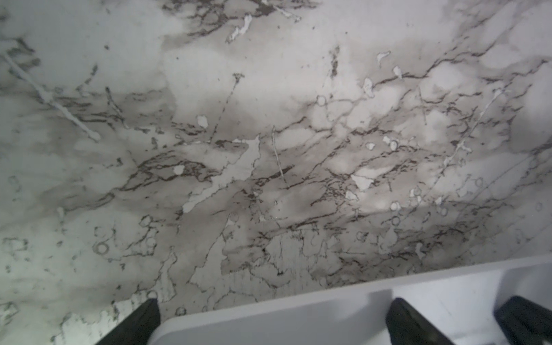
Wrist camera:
is pixel [424, 131] further away than 0.2m from cam
Answer: No
How much distance separates the camera from pixel [286, 285]?
Answer: Approx. 0.121m
what is distance of pixel [35, 94] to the camera
Answer: Approx. 0.090m
For this image, determine the depth of pixel [189, 163].
Answer: Approx. 0.105m
Taking 0.23m as the threshold, is pixel [348, 126] beyond it from the camera?
Answer: No
Straight-line distance, pixel [455, 130] to pixel [35, 94]?
Answer: Approx. 0.204m
